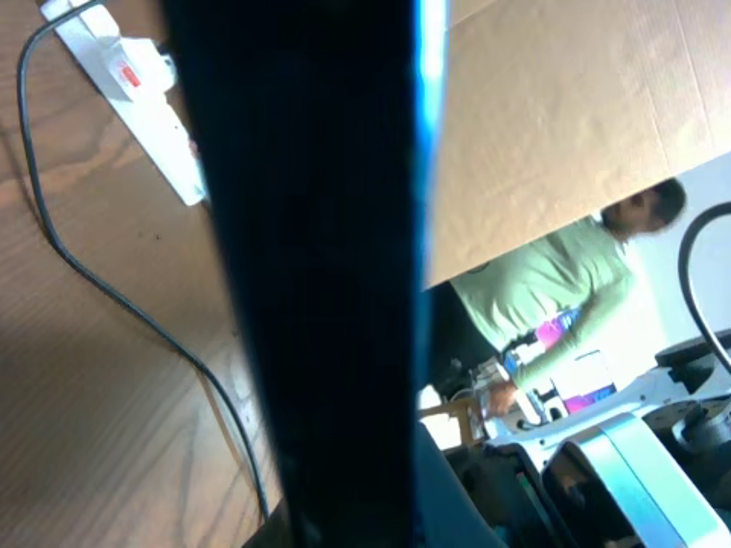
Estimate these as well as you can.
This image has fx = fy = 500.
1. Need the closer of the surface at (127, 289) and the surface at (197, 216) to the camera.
The surface at (127, 289)
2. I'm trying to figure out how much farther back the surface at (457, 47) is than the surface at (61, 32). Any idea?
Roughly 15 inches
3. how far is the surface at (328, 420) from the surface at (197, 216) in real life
Roughly 19 inches
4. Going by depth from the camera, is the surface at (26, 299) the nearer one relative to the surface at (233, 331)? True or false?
True
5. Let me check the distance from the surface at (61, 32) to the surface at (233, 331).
Roughly 12 inches
